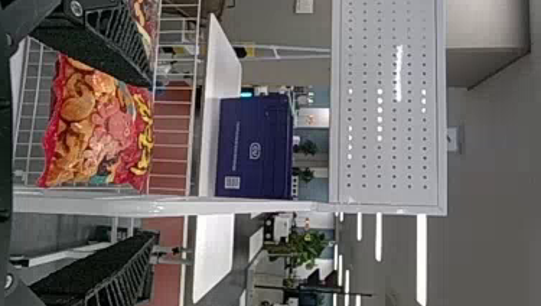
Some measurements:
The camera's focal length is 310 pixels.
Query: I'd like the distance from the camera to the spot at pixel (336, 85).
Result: Close to 0.54 m.
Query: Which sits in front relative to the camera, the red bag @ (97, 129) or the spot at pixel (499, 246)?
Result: Should be the red bag @ (97, 129).
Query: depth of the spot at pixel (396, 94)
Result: Approximately 0.53 m.
